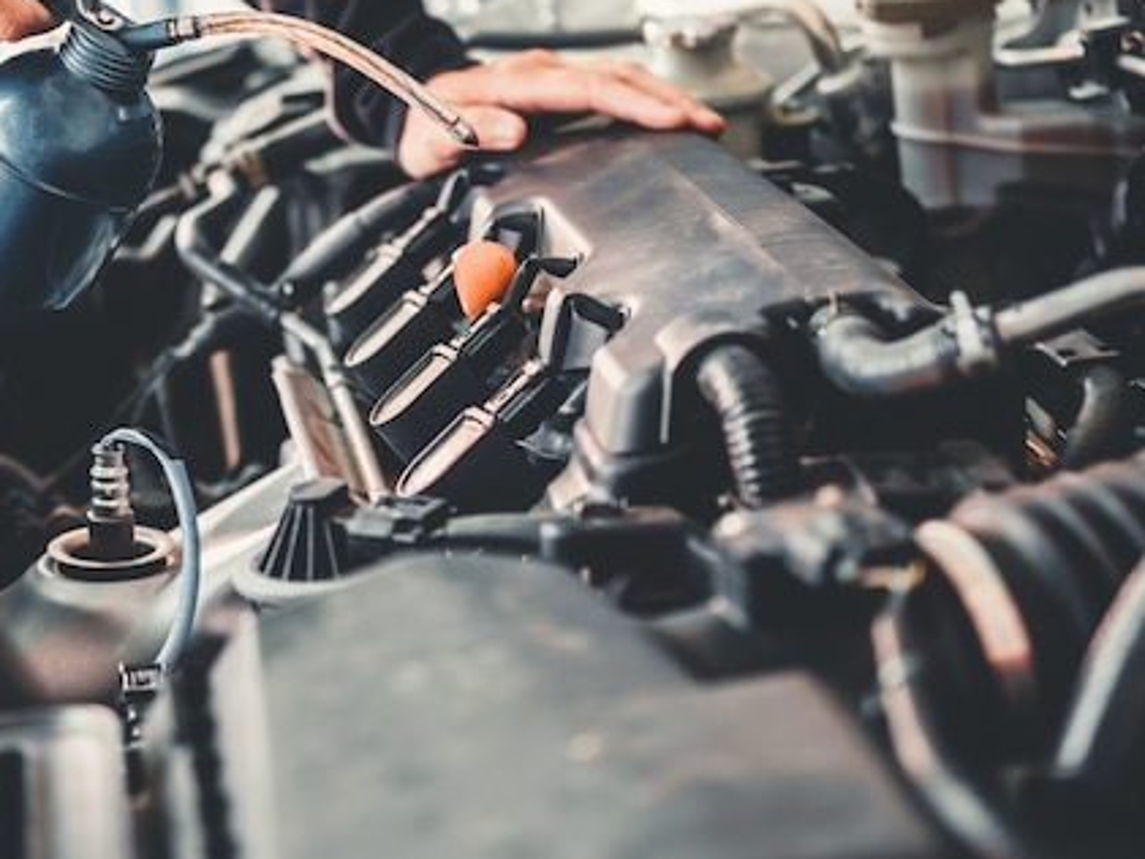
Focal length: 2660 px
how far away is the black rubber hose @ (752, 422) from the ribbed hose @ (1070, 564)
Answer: 0.7 ft.
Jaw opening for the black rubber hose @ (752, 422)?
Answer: 0.1 ft.
